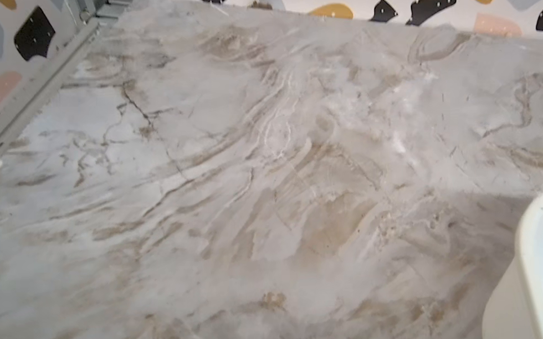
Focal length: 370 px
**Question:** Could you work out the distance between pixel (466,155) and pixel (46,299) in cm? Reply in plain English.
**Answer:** Approximately 26.6 centimetres.

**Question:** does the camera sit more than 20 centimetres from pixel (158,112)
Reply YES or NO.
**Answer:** YES

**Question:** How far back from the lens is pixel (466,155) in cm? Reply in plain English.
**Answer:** I'd estimate 25.5 centimetres.

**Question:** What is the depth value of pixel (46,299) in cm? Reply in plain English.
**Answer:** It's roughly 18.8 centimetres from the lens.

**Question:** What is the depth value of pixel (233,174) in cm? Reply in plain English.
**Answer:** 24.6 centimetres.

